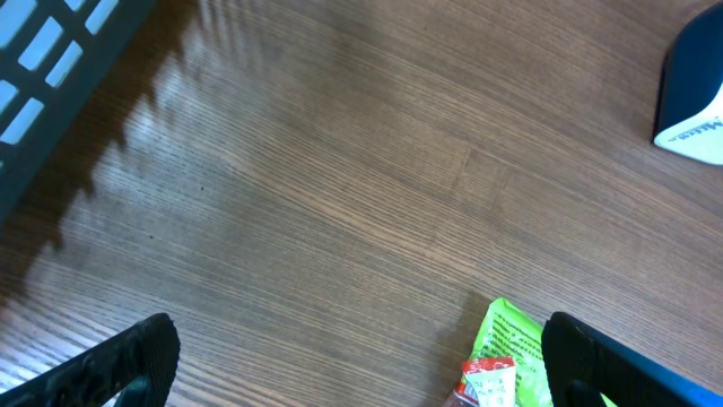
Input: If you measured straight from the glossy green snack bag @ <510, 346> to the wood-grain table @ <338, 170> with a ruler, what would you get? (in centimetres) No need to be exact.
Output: Approximately 17 cm
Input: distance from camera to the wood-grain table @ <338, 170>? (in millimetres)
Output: Approximately 268 mm
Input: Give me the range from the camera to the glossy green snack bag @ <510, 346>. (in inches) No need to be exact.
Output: Approximately 10 in
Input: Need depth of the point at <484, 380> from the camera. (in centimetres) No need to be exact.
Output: Approximately 25 cm
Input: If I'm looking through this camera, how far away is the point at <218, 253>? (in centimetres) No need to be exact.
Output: Approximately 25 cm
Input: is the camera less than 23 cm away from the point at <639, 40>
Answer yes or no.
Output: No
